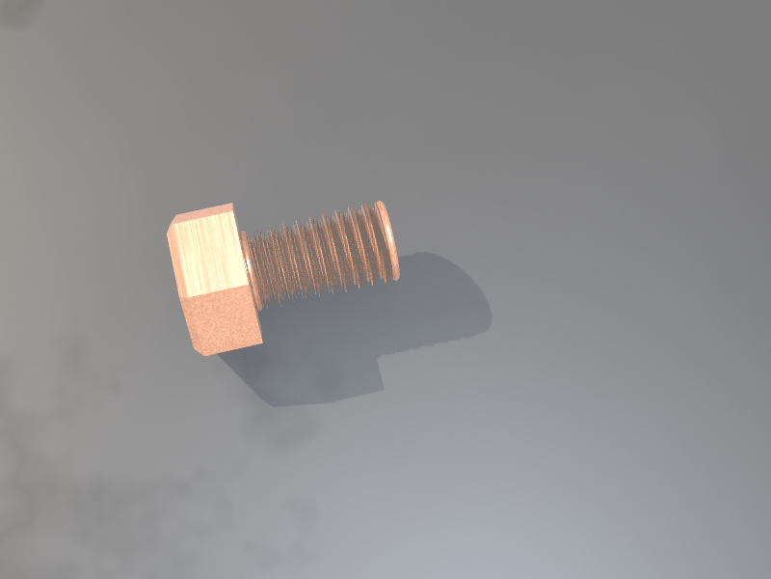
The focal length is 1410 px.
What distance is the bolt @ 260,268 from the camera at? (Unit: millimeters) A rough figure will do. Spell it out.

three hundred twenty-four millimetres

Quick one: depth of point 58,360? (Unit: millimeters) A rough figure will do. Spell it out.

three hundred thirty-nine millimetres

Give me the range from the camera to point 271,289. (Unit: millimeters) A rough figure will do. Spell it out.

three hundred twenty-eight millimetres

need distance point 182,274 to the bolt @ 260,268
(Unit: millimeters) A rough figure will do. Spell it out.

nineteen millimetres

Checking: how far is point 701,142 from my camera right now? (Unit: millimeters) A rough figure will do. Spell it out.

three hundred fifty-eight millimetres

Give the depth of point 390,264 relative to the camera. (Unit: millimeters) A rough figure will do. Spell it out.

three hundred twenty-nine millimetres

What's the camera's distance to point 190,454? (Unit: millimeters) A rough figure will do. Spell it out.

three hundred thirty-one millimetres

please estimate depth for point 182,274
(Unit: millimeters) A rough figure will do. Spell it out.

three hundred thirteen millimetres

